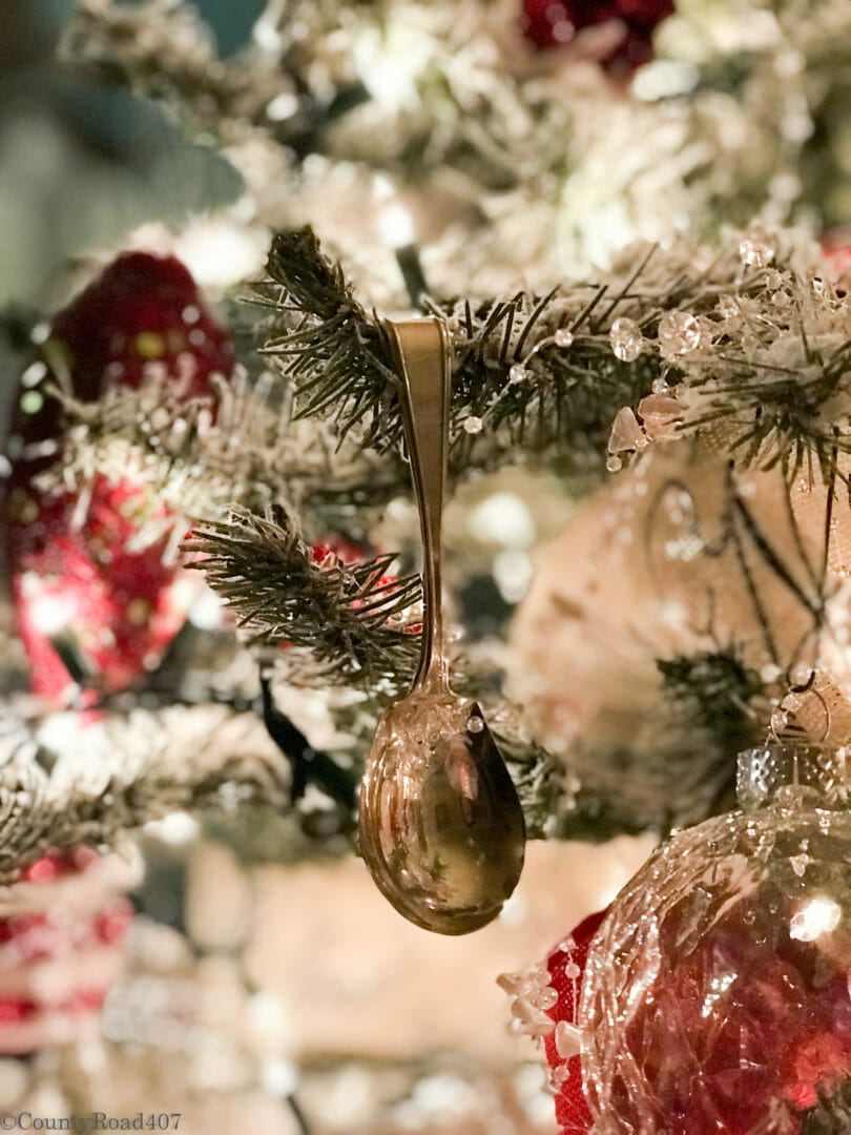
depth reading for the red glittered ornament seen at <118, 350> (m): 0.477
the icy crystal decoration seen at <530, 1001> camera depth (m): 0.327
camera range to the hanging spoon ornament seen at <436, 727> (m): 0.322
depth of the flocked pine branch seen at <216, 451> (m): 0.415
